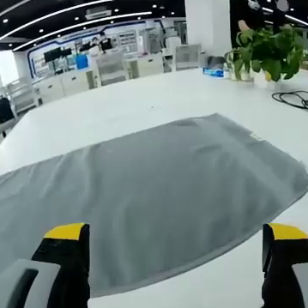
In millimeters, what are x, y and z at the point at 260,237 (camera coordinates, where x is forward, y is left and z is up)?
(190, -133, -112)

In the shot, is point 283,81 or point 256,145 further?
point 283,81

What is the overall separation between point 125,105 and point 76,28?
671.9 centimetres

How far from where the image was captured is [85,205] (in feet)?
0.95

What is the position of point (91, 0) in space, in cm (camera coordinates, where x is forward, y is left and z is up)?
(354.2, 201.1, 419.1)

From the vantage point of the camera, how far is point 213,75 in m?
0.94

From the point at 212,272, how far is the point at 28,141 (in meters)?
0.68

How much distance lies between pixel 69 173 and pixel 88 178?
0.06 meters

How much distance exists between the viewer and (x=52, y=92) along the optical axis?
2340 millimetres

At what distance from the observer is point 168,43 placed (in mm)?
3039

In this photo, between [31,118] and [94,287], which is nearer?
[94,287]

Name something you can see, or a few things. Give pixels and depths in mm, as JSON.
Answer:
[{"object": "person", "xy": [245, 8], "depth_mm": 1075}, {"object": "grey towel", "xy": [146, 192], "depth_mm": 296}, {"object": "white table", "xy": [172, 97], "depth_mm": 678}, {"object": "potted green plant", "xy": [271, 51], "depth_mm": 531}]

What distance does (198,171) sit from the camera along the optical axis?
12.52 inches

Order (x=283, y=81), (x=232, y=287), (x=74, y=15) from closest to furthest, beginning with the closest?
1. (x=232, y=287)
2. (x=283, y=81)
3. (x=74, y=15)

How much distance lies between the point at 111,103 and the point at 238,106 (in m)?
0.50

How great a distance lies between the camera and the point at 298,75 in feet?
3.01

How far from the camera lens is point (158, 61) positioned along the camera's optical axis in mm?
2580

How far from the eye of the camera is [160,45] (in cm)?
313.9
